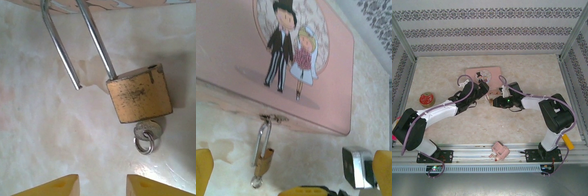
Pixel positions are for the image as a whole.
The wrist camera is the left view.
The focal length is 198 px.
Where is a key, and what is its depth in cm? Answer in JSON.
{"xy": [147, 130], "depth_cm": 11.9}
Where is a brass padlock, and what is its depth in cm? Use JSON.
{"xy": [139, 98], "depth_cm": 10.0}
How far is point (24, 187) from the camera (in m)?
0.253
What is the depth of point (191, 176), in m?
0.101
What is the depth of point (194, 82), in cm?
10.0
